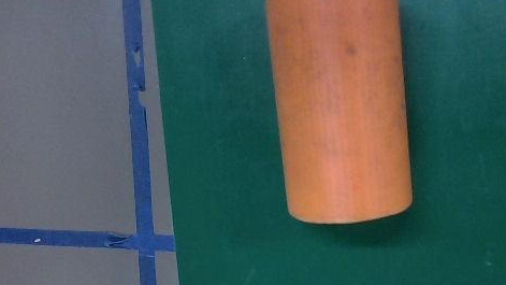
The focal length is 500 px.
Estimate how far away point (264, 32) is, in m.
0.19
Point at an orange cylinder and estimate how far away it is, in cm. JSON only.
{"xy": [333, 17], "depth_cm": 14.6}
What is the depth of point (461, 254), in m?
0.20
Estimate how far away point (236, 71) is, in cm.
19.7
